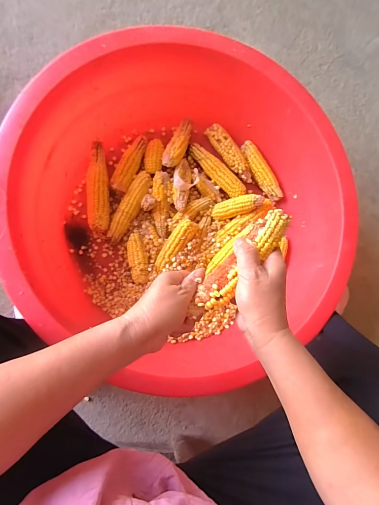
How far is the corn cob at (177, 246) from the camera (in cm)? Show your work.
Opposite edges: (196, 223), (154, 269)
Physical span: about 14.2 cm
Span in pixels = sqrt((196 - 154)^2 + (269 - 223)^2) = 62 px
Focal length: about 280 px
Depth = focal length * physical span / span in pixels = 280 * 14.2 / 62 = 64.1 cm
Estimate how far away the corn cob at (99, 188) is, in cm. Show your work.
Opposite edges: (96, 141), (100, 235)
Physical span: about 21.3 cm
Span in pixels = sqrt((100 - 96)^2 + (235 - 141)^2) = 94 px
Depth = focal length * physical span / span in pixels = 280 * 21.3 / 94 = 63.4 cm
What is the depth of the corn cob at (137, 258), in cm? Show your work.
Opposite edges: (134, 231), (140, 285)
Physical span: about 12.6 cm
Span in pixels = sqrt((140 - 134)^2 + (285 - 231)^2) = 54 px
Depth = focal length * physical span / span in pixels = 280 * 12.6 / 54 = 65.3 cm
